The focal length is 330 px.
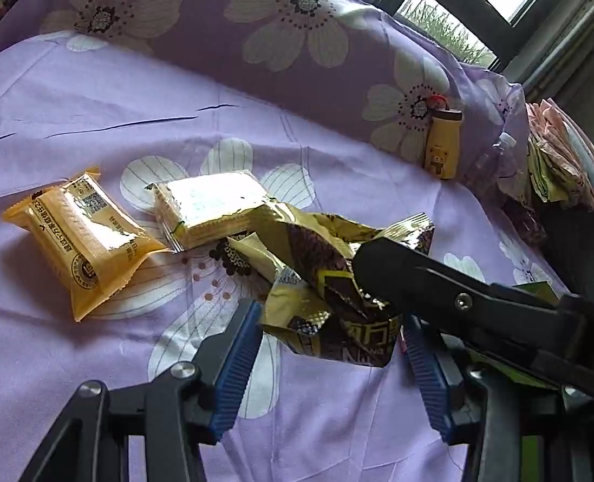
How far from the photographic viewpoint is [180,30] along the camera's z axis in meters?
0.405

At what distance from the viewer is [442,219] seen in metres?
0.461

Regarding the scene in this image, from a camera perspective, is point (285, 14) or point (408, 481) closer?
point (408, 481)

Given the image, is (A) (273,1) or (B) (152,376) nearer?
(B) (152,376)

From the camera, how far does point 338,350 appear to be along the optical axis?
0.371 feet

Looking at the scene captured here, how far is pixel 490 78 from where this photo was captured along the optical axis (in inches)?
25.26

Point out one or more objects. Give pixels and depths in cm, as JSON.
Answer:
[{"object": "purple flowered bedsheet", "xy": [67, 102], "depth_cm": 24.4}, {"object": "orange packet", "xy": [83, 243], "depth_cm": 16.4}]

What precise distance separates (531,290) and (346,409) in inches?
11.87

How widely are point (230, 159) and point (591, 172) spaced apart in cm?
91.8

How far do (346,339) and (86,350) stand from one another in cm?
14.5

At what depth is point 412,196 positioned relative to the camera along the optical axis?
0.467 meters

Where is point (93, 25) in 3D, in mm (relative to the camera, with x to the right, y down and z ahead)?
(-326, -317, 355)

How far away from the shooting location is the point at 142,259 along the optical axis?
19.2 cm

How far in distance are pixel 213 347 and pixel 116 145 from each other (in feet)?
0.760

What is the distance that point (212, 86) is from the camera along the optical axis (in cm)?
40.4

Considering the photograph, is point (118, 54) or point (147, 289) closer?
point (147, 289)

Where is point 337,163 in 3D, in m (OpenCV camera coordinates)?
(0.050, -0.099, 0.413)

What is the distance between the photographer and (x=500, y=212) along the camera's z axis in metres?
0.707
